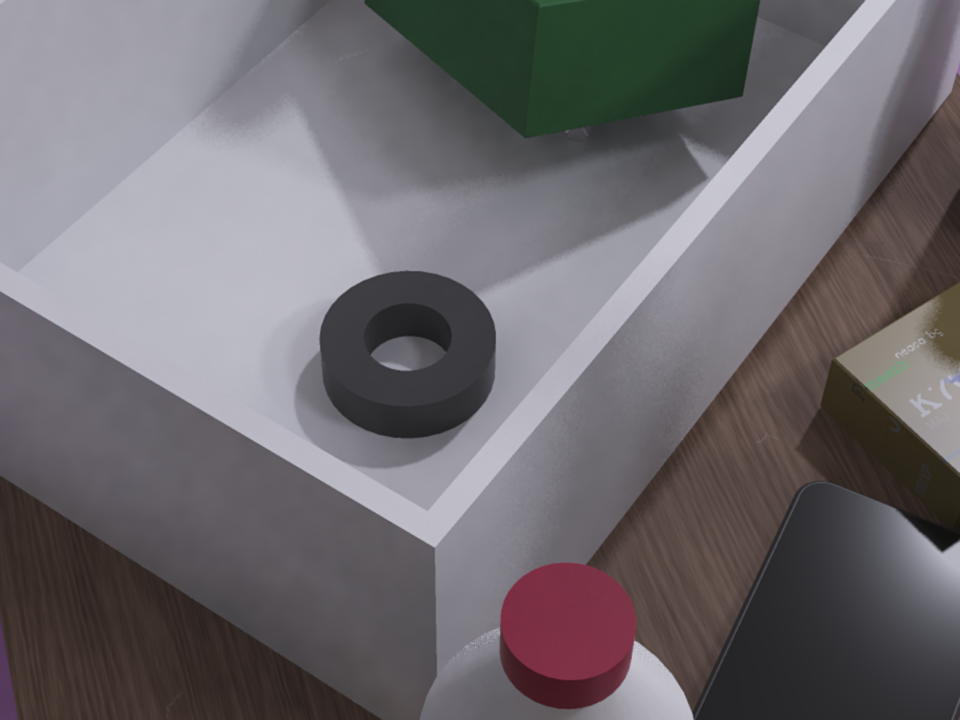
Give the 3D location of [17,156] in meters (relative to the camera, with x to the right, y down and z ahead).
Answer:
(-0.171, -0.075, 0.668)

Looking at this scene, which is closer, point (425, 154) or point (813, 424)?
point (813, 424)

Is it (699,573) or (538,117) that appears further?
(538,117)

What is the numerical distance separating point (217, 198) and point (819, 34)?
0.271 m

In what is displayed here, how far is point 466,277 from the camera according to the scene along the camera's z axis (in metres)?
0.702

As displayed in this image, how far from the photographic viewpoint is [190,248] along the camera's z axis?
2.329 feet

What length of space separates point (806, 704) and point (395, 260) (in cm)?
23.9

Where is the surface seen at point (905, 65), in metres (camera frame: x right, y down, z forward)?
(0.161, -0.111, 0.684)

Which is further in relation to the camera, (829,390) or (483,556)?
(829,390)

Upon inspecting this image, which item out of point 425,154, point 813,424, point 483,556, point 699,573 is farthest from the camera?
point 425,154

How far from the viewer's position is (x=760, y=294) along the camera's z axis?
25.85 inches

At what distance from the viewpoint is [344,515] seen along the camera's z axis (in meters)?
0.503

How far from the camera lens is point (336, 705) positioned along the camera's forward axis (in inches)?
23.12

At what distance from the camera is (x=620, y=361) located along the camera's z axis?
1.800 feet

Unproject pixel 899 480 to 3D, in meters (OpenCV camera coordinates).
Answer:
(0.150, 0.043, 0.645)

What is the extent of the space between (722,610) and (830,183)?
0.168 meters

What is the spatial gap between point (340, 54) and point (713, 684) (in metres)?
0.338

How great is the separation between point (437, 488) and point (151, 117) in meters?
0.206

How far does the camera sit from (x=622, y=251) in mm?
711

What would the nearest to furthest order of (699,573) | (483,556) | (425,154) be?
(483,556)
(699,573)
(425,154)

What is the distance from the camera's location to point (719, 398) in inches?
26.34

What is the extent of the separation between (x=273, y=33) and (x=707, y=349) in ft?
0.863

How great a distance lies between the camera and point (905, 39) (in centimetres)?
66.6
